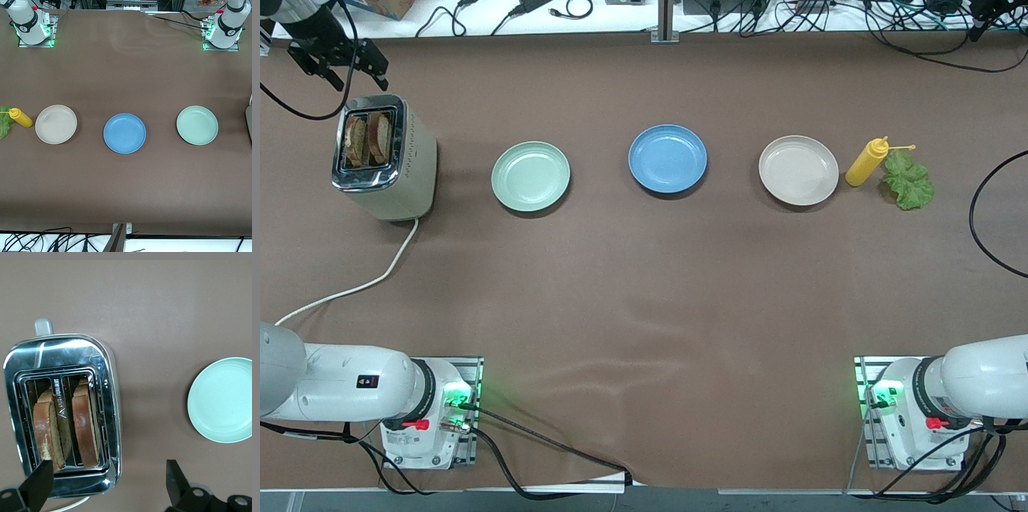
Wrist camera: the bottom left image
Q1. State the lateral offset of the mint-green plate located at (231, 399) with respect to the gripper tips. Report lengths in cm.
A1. 26.1 cm right

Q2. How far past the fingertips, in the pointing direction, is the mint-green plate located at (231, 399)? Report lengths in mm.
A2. 307 mm

